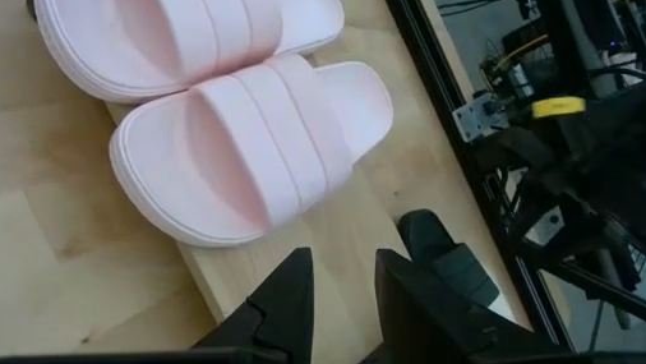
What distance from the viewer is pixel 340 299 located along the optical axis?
1.023 ft

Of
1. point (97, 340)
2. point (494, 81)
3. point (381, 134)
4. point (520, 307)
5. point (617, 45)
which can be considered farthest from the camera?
point (494, 81)

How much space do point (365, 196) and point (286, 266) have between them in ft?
0.932

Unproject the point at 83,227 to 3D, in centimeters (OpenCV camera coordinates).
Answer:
(-14.4, 2.8, 24.1)

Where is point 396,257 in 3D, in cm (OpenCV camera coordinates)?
(1.7, 1.8, 9.9)

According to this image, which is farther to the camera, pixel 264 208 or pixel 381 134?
pixel 381 134

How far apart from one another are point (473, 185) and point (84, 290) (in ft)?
1.791

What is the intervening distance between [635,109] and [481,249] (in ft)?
0.894

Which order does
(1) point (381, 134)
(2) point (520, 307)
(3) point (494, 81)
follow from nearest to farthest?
(1) point (381, 134), (2) point (520, 307), (3) point (494, 81)

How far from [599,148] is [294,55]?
307 millimetres

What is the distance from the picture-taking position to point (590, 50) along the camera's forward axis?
918mm

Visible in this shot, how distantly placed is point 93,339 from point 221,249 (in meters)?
0.087

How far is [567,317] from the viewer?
70.9 centimetres

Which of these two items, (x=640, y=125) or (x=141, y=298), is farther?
(x=640, y=125)

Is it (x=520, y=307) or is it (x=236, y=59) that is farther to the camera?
(x=520, y=307)

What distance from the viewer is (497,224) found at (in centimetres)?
63.0

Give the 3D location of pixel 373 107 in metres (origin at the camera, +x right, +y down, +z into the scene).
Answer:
(0.043, -0.064, 0.360)

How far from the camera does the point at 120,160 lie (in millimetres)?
199

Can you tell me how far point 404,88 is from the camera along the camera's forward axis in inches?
22.81

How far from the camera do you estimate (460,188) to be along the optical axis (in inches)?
23.99

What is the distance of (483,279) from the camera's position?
46.6 cm

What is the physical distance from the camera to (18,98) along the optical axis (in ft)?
0.774

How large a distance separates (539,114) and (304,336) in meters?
0.568
